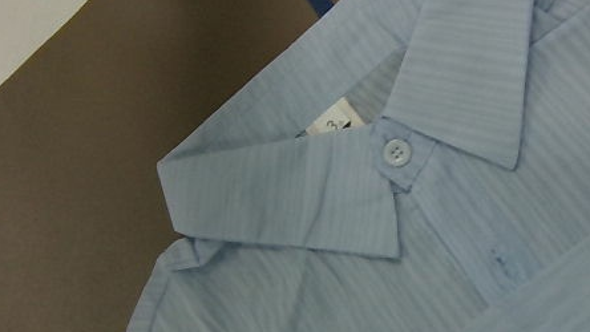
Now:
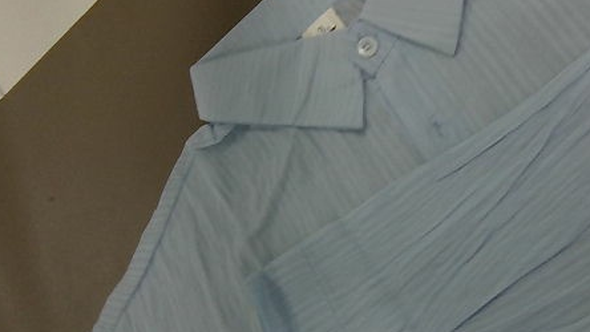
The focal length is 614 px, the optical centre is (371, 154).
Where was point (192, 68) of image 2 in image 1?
[159, 164]
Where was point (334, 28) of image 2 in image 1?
[349, 124]
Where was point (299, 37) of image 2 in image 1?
[303, 133]
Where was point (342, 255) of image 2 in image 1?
out of view
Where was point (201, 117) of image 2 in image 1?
[176, 229]
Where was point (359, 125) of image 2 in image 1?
[393, 253]
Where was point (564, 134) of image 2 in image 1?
out of view
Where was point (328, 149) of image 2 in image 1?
[353, 280]
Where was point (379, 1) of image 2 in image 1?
[409, 94]
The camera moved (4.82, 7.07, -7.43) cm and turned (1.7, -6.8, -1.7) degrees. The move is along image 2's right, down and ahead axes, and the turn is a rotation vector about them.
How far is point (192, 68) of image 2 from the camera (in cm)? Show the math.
Match in image 1: (159, 164)
Lens distortion: small
Corrected for the turn = (159, 164) rotated by (-1.7, 6.8, 1.7) degrees = (237, 177)
Shift in y = 177 − 68 = 109 px
Pixels from centre = 177 − 154 = 23 px
Depth = (focal length × move down − pixels from centre × move ahead) ÷ shift = (614 × 7.07 − 23 × (-7.43)) ÷ 109 = (4340.98 − (-170.89)) ÷ 109 = 4511.87 ÷ 109 = 41.4 cm
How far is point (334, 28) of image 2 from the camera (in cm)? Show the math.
Match in image 1: (349, 124)
Lens distortion: small
Corrected for the turn = (349, 124) rotated by (-1.7, 6.8, 1.7) degrees = (423, 143)
Shift in y = 143 − 28 = 115 px
Pixels from centre = 143 − 154 = -11 px
Depth = (focal length × move down − pixels from centre × move ahead) ÷ shift = (614 × 7.07 − (-11) × (-7.43)) ÷ 115 = (4340.98 − 81.73) ÷ 115 = 4259.25 ÷ 115 = 37.0 cm
